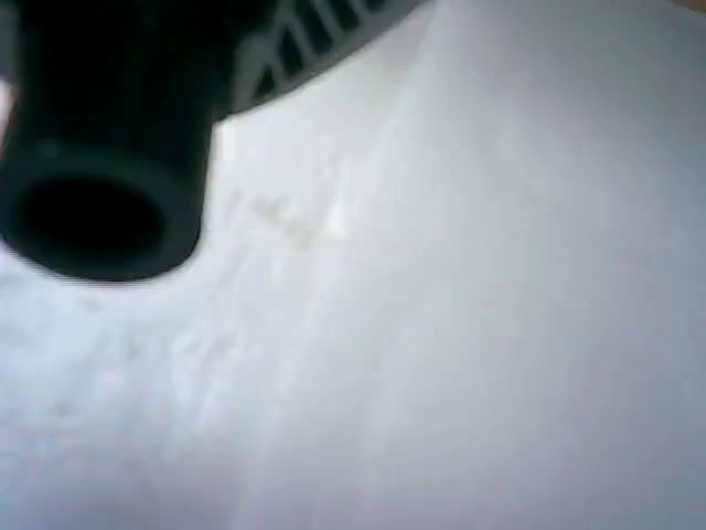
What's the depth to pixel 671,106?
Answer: The depth is 180 millimetres.
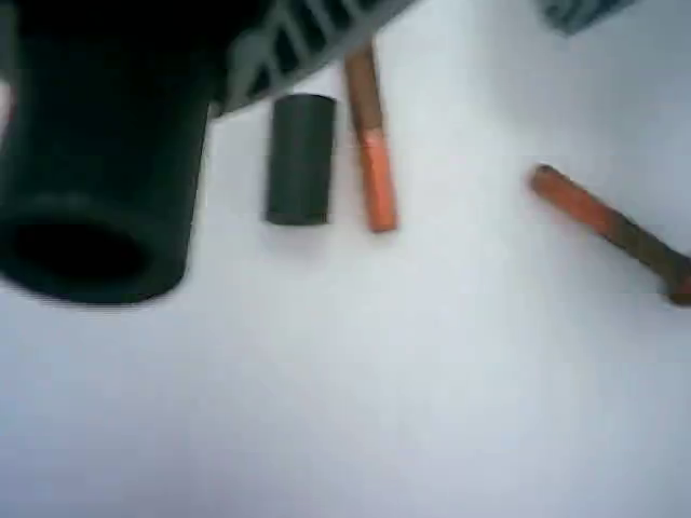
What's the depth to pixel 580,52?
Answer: The depth is 259 millimetres.
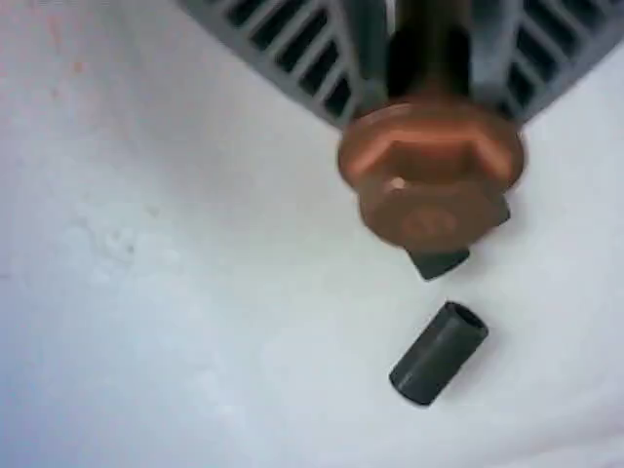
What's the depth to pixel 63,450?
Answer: The depth is 271 millimetres.
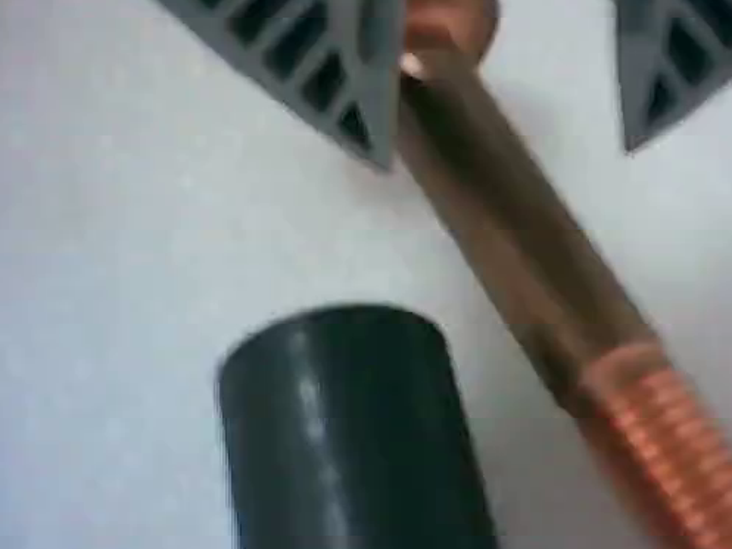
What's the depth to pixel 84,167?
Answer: The depth is 148 millimetres.
